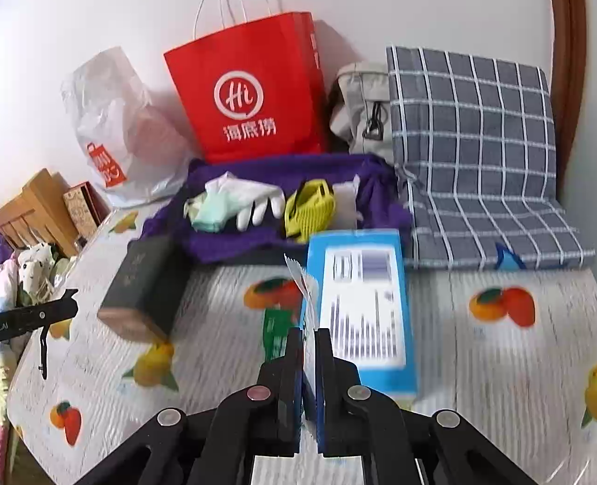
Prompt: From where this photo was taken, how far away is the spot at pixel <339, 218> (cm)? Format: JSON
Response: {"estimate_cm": 35.6}

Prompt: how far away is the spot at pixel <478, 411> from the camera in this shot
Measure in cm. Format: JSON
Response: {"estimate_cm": 17.7}

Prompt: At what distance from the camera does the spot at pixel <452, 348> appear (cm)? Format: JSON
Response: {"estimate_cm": 22.6}

